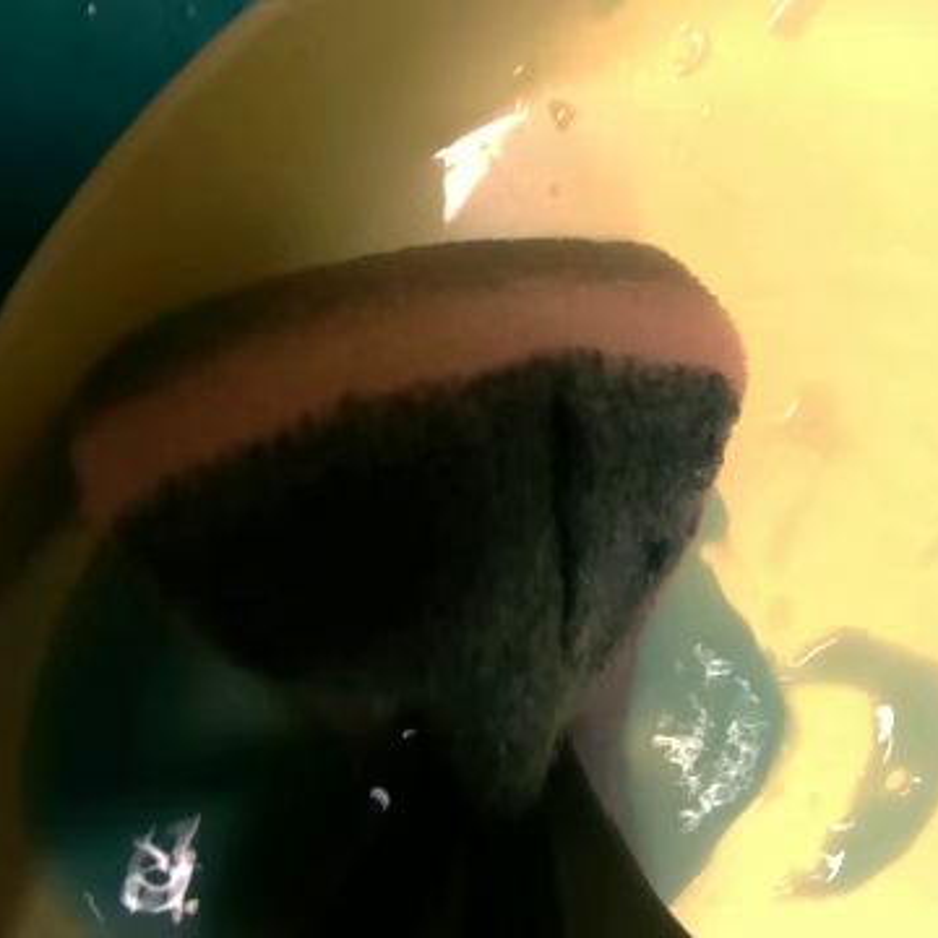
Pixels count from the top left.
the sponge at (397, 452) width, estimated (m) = 0.050
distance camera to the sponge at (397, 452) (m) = 0.071
